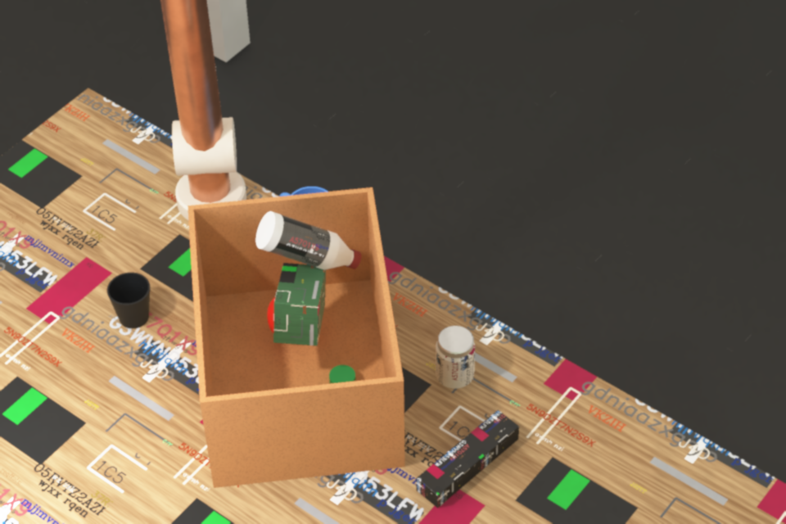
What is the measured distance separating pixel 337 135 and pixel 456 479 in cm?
176.6

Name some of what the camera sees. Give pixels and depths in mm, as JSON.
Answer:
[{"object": "jar", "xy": [454, 357], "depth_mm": 2777}, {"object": "bottle", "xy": [304, 242], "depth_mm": 2747}]

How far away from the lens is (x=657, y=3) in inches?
181.95

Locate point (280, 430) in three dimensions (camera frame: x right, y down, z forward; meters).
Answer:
(-0.169, 0.253, 2.628)

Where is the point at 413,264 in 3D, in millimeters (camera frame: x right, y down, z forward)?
(48, 5, 4023)

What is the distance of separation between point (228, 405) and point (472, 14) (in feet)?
7.404

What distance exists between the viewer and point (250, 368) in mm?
2869

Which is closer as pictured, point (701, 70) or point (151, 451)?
point (151, 451)

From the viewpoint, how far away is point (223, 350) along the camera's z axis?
2.897 metres

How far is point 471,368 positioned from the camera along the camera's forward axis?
281.5 cm

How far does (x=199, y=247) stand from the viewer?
2.881 m

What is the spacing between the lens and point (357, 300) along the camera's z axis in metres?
2.964

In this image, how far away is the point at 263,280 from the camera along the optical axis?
2961 millimetres

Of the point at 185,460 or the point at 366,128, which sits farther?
the point at 366,128

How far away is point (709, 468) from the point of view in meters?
2.729

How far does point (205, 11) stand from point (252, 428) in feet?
2.168

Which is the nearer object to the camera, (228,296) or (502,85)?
(228,296)

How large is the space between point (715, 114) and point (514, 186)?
56.6 centimetres
